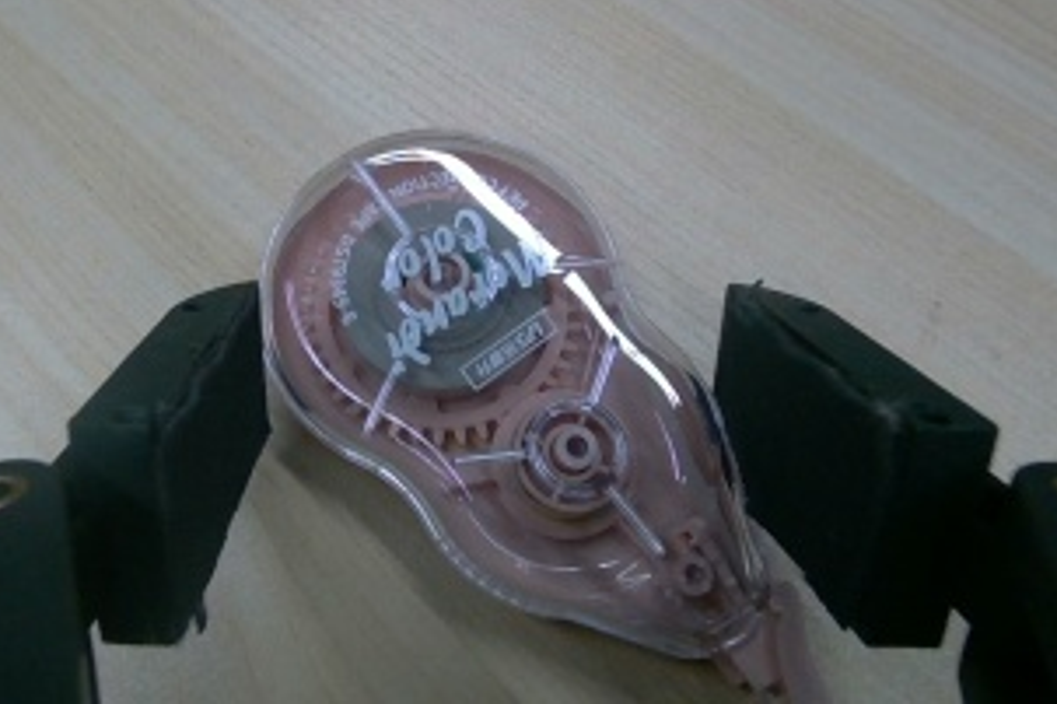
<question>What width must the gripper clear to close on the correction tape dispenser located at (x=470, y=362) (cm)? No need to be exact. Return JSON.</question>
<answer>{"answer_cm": 4}</answer>
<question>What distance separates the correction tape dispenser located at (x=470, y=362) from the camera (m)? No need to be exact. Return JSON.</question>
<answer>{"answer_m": 0.10}</answer>
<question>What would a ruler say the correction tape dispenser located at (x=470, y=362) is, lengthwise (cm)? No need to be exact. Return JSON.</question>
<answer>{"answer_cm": 7}</answer>
